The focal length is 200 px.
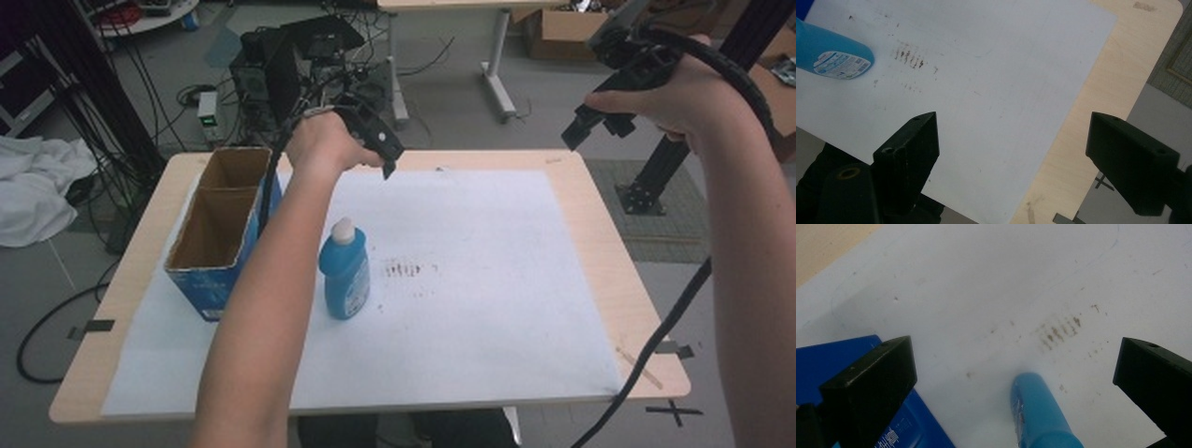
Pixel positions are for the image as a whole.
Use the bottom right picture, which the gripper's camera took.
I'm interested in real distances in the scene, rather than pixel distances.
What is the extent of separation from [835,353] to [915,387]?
0.126m

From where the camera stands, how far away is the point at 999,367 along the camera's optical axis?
309 mm

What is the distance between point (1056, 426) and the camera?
6.62 inches

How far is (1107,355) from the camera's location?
11.97 inches

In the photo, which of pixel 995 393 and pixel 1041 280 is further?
pixel 995 393

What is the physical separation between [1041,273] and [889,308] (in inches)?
8.98

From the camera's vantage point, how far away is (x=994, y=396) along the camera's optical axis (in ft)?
1.035

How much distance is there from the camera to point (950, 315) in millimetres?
299

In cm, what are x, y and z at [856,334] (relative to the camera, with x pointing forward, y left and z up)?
(30.4, 20.7, 0.2)

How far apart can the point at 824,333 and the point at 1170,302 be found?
0.516 m

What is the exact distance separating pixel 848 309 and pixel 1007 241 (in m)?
0.253

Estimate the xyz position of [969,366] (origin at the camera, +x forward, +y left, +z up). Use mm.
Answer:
(309, 37, -46)

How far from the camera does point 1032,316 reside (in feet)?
0.976

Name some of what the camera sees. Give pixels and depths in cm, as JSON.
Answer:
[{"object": "blue bottle", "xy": [1038, 413], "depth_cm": 19.4}, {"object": "blue box", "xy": [846, 359], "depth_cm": 22.4}]

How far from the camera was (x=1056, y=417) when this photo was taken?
186 mm

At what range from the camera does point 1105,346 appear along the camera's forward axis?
0.302m
